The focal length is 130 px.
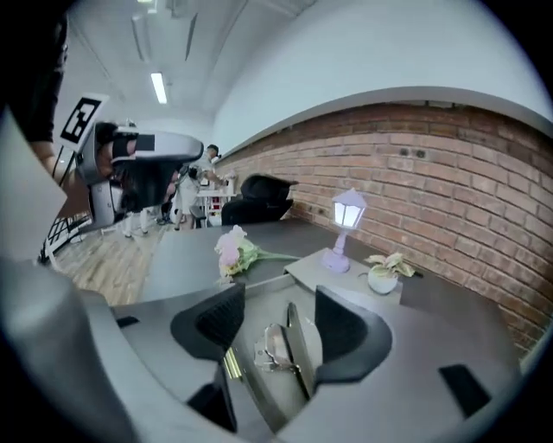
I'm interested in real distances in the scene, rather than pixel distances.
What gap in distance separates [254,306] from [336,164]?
2.376 ft

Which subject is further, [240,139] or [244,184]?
[240,139]

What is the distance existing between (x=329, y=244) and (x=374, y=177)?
366 mm

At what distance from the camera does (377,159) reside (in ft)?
1.551

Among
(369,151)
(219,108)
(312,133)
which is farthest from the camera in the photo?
(219,108)

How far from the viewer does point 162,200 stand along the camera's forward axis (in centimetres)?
14.4

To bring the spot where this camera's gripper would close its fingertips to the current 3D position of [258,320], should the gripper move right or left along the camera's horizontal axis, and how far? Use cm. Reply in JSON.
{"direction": "left", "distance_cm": 2.8}

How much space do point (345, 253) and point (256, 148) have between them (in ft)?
4.582

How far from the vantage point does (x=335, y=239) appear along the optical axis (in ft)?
1.929

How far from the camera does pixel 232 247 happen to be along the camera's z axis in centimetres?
31.2

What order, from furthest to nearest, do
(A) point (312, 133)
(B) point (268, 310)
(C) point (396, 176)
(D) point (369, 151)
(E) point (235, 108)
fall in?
(E) point (235, 108) → (A) point (312, 133) → (D) point (369, 151) → (C) point (396, 176) → (B) point (268, 310)

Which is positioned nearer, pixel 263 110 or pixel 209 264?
pixel 209 264

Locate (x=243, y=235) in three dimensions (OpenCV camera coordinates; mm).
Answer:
(-104, 41, 364)

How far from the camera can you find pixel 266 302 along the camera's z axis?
225mm

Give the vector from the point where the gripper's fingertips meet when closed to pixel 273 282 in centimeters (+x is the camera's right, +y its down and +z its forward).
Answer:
(-0.6, 6.9, 14.1)

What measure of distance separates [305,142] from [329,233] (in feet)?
2.014

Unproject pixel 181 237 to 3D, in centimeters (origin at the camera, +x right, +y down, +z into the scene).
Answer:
(-39.4, 6.3, 44.7)

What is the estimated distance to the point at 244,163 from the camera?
1627 millimetres

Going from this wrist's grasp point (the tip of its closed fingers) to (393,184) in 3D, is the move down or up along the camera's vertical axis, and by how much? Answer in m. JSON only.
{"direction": "up", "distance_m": 0.208}

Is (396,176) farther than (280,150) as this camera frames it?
No

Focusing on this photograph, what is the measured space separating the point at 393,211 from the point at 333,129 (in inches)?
21.18

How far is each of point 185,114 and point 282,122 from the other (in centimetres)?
407.3

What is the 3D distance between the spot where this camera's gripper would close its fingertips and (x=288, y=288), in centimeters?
18.2

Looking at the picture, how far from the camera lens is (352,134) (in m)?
0.540

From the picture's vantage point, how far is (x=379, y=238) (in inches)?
19.78

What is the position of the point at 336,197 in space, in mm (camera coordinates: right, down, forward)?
(123, -52, 266)

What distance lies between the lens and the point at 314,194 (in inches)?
30.86
